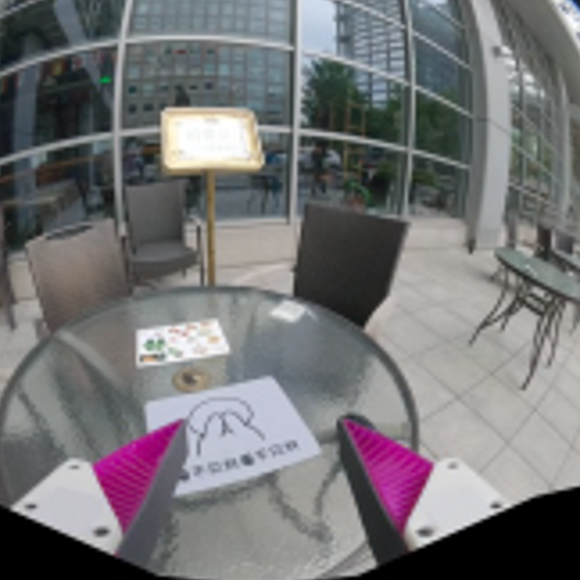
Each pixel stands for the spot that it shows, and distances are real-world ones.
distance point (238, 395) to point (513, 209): 6.38 metres
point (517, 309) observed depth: 1.98 metres
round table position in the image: (73, 388)
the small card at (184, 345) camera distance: 0.71 metres
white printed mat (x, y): (245, 427)
